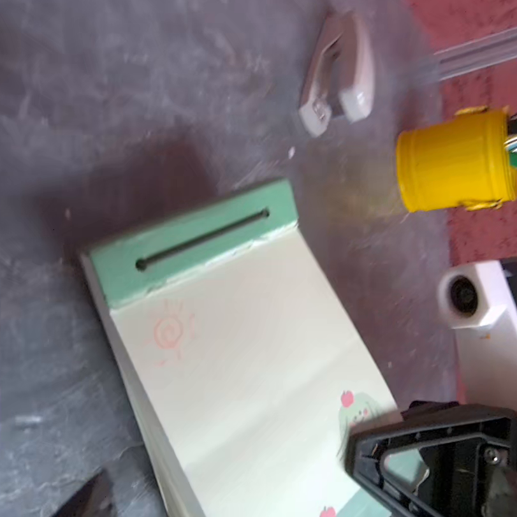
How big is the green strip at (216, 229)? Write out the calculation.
True span ~ 8.8 cm
Edge pixels: (97, 280), (293, 198)
Apparent span = sqrt((293 - 97)**2 + (280 - 198)**2) = 212 px
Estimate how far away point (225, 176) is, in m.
0.242
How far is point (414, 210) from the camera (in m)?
0.524
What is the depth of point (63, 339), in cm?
15.8
